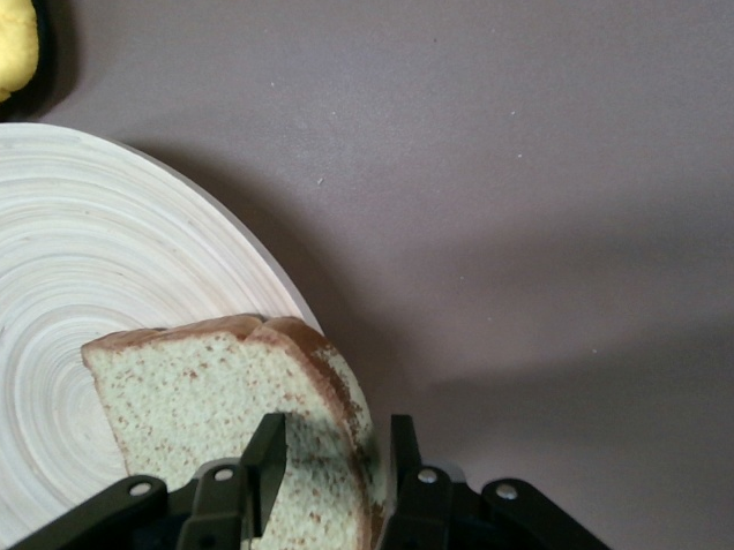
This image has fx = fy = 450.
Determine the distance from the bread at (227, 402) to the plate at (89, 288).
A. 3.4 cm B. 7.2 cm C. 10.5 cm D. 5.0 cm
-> C.
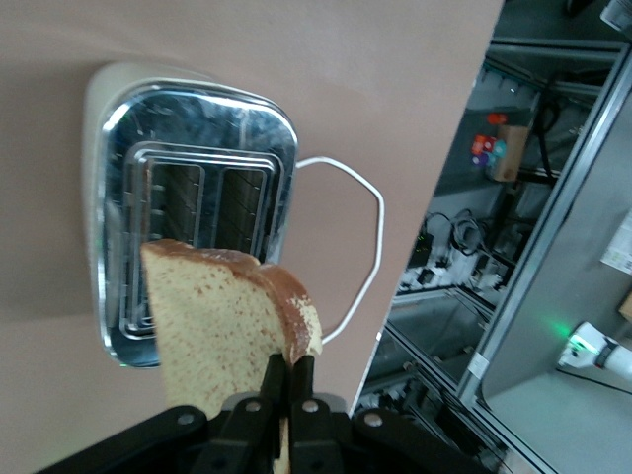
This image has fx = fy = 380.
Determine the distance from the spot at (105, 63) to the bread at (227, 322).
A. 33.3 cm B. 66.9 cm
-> A.
